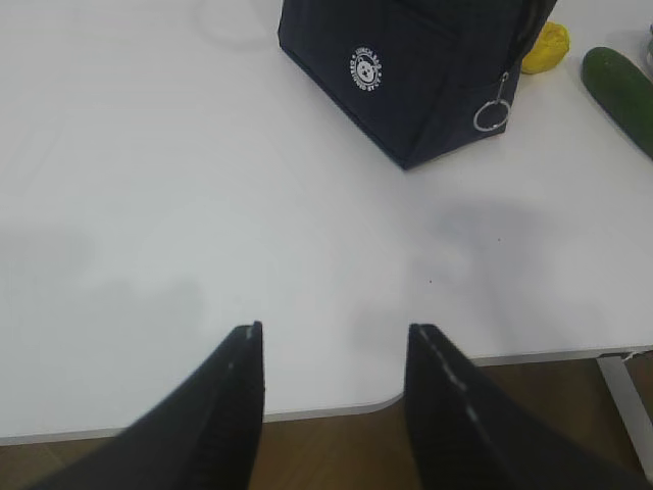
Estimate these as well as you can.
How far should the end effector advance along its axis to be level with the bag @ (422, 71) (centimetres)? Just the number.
27
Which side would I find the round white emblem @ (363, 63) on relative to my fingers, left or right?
right
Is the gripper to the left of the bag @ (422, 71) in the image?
Yes
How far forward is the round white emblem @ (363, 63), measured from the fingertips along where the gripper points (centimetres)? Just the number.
31
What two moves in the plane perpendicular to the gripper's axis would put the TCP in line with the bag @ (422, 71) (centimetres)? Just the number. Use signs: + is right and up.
[6, 5]
